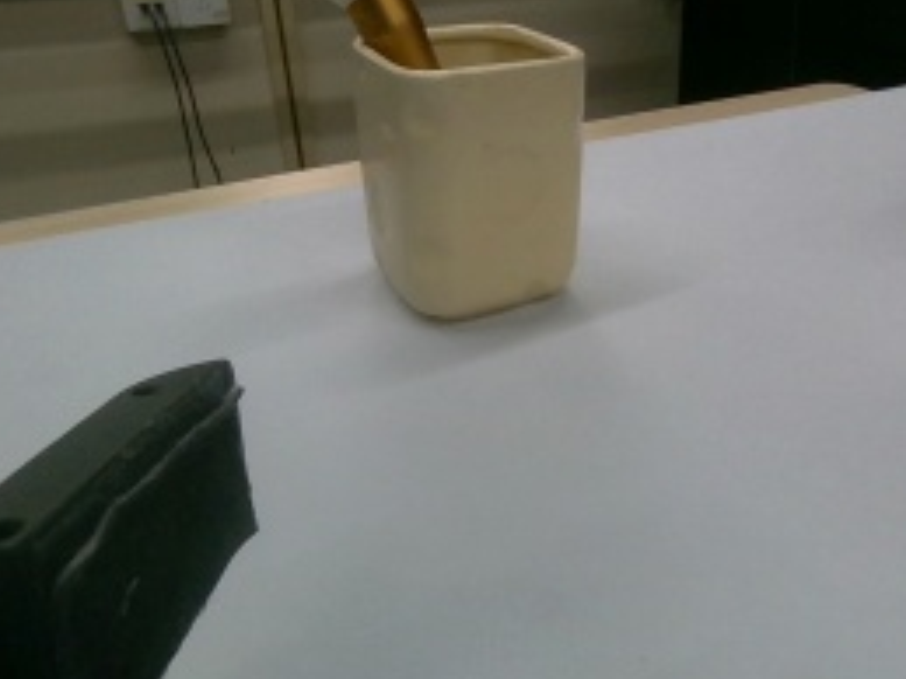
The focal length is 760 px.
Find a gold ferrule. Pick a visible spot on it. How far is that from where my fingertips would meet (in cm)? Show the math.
Where the fingertips would meet: pixel (583, 390), depth ≈ 11.4 cm
Gold ferrule: pixel (386, 15), depth ≈ 30.5 cm
Forward = object depth − fingertip depth = 30.5 − 11.4 = 19.1 cm
Right of the fingertips ≈ -6.3 cm
Down from the fingertips ≈ -13.8 cm
Total distance = √(forward² + right² + down²) = √(19.1² + (-6.3)² + (-13.8)²) = 24.4 cm
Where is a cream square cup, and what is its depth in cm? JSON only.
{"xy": [470, 127], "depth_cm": 28.9}
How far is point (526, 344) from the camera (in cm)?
32.5
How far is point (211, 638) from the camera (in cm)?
20.3
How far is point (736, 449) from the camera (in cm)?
26.8
